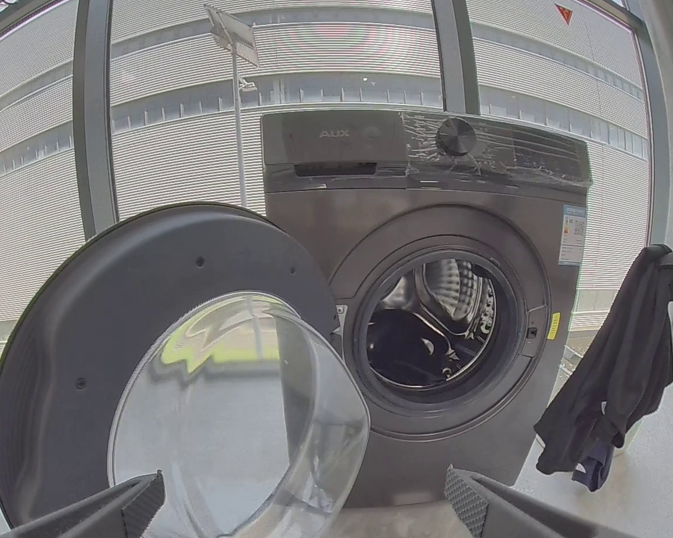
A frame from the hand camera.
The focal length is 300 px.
Operator: How far back from the lens is point x=175, y=462? Reply in plain English.
Robot: 17.4 cm, roughly.
Operator: If I'm looking through this camera, how far away is point x=341, y=273? Reply in plain English.
Robot: 48.9 cm.
Operator: closer one? point x=434, y=206 / point x=409, y=387
Reply in plain English.
Robot: Point x=434, y=206 sits closer.
Operator: what is distance of point x=207, y=55 to the camera
Reply in plain English.
Robot: 107.2 cm.
